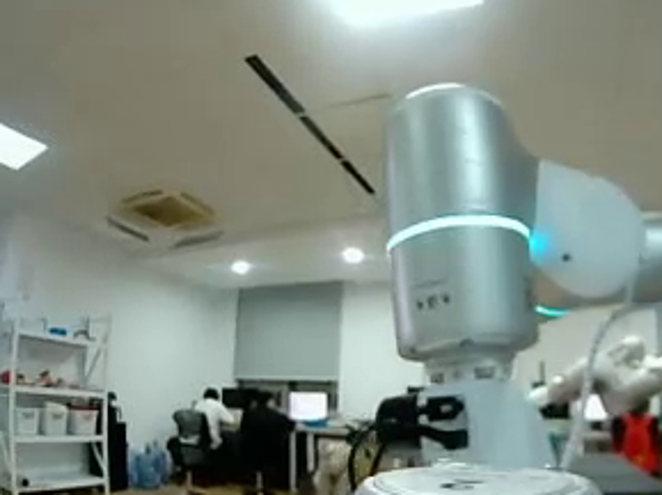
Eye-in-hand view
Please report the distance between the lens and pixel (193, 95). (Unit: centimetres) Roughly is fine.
272 centimetres
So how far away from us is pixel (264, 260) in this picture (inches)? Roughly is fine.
206 inches
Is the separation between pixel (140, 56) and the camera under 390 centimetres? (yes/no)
Yes
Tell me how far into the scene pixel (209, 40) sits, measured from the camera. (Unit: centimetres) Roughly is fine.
227 centimetres
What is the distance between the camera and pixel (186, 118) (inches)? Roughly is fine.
116 inches
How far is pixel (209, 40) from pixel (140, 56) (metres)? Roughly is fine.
0.42 metres
